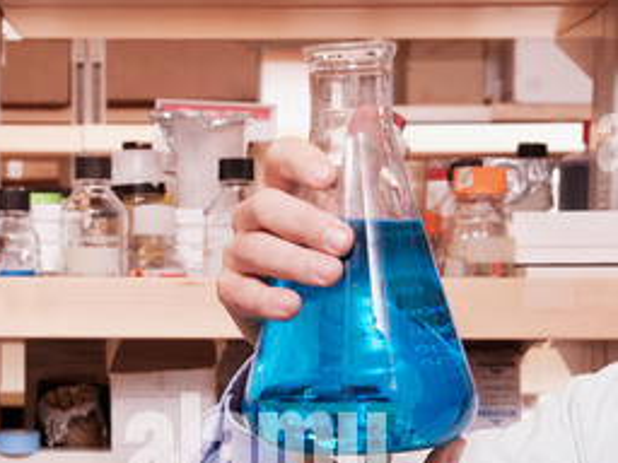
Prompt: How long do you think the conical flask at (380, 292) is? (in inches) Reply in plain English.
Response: The estimated length of the conical flask at (380, 292) is 9.2 in.

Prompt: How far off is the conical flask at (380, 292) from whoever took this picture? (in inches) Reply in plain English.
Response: From where the picture was taken, the conical flask at (380, 292) is about 45.9 in away.

